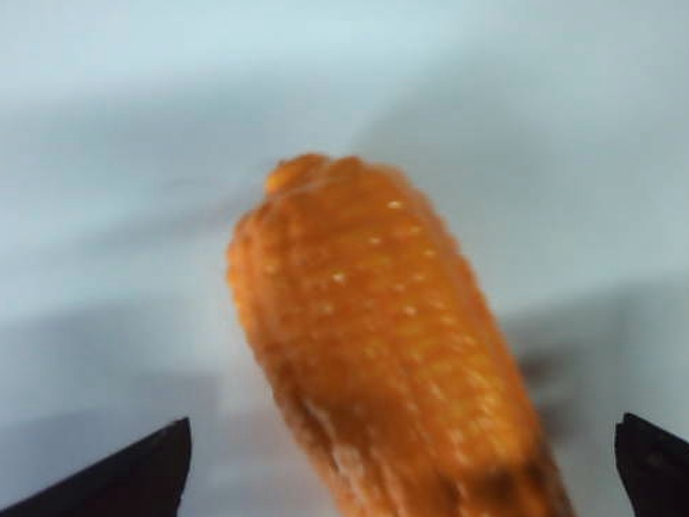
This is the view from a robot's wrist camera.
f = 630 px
Operator: Operator question: is the white plate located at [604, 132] on the right of the gripper?
Robot: yep
Operator: How should the jaws travel relative to themselves to get to the corn located at [382, 352], in m?
Robot: left by 0.004 m, up by 0.023 m, back by 0.008 m
Operator: how far do the fingers have to go forward to get to the white plate
Measure in m.
Robot: approximately 0.074 m
